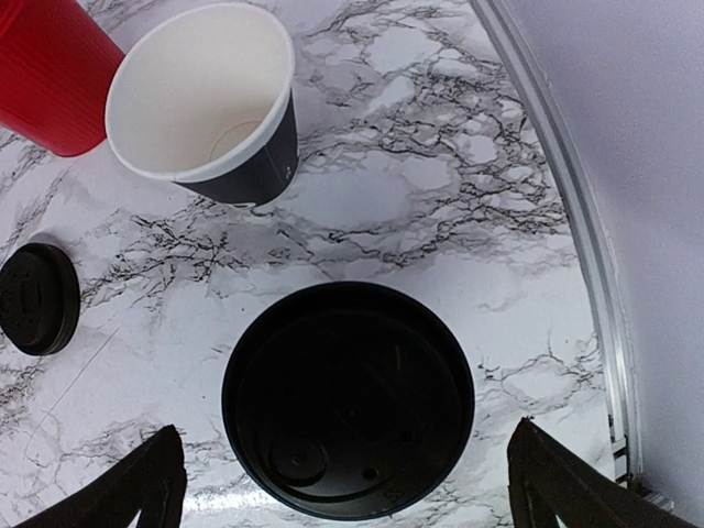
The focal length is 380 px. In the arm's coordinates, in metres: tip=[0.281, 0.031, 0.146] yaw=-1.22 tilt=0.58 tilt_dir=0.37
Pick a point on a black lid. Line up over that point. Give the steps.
Black lid: pixel (348, 389)
Spot straight below the gripper: (347, 429)
Gap right in the image ~ 0.000 m
Gap up in the image ~ 0.013 m
Image right, in the arm's axes = (cos(yaw), sin(yaw)) = (cos(-1.22), sin(-1.22)) = (0.344, -0.939)
Image up, in the arm's axes = (-sin(yaw), cos(yaw)) = (0.939, 0.344)
Move = gap right * image right + gap up * image up = 0.000 * (0.344, -0.939) + 0.013 * (0.939, 0.344) = (0.012, 0.004) m
New position = tip + move = (0.281, 0.031) + (0.012, 0.004) = (0.293, 0.035) m
Distance to move = sqrt(0.012**2 + 0.004**2) = 0.013 m
Lined up before moving (within 0.02 m)? 0.013 < 0.02, so yes
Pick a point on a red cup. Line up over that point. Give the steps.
Red cup: pixel (59, 61)
Spot straight below the gripper: (347, 429)
Gap right in the image ~ -0.178 m
Gap up in the image ~ 0.190 m
Image right, in the arm's axes = (cos(yaw), sin(yaw)) = (cos(-1.22), sin(-1.22)) = (0.344, -0.939)
Image up, in the arm's axes = (-sin(yaw), cos(yaw)) = (0.939, 0.344)
Move = gap right * image right + gap up * image up = -0.178 * (0.344, -0.939) + 0.190 * (0.939, 0.344) = (0.117, 0.233) m
New position = tip + move = (0.281, 0.031) + (0.117, 0.233) = (0.398, 0.264) m
Distance to move = sqrt(0.117**2 + 0.233**2) = 0.261 m
Lined up before moving (within 0.02 m)? 0.261 >= 0.02, so no
